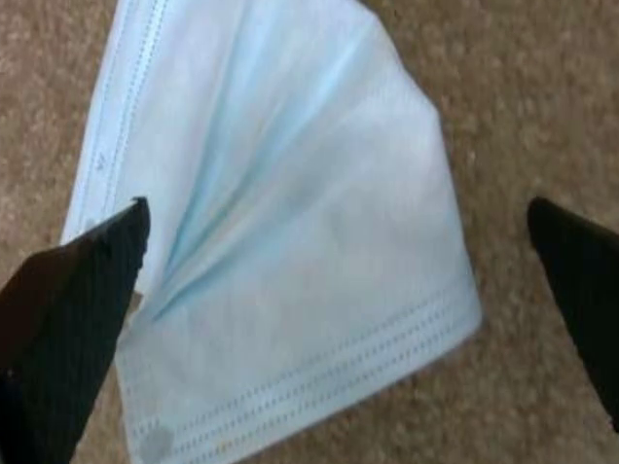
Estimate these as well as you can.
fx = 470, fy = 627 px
For the surface at [124, 106] versus the surface at [549, 128], closer to the camera is the surface at [549, 128].
The segment joining the surface at [247, 453] and the pale blue face mask seen at [273, 259] has a length of 4.3 cm.
The distance separating the surface at [124, 106] and the surface at [569, 299] is roughly 13.0 cm.
From where the picture was taken, the surface at [569, 299] is about 10.4 cm away.
The distance separating the surface at [290, 453] and the surface at [549, 128] is roughly 9.9 cm.
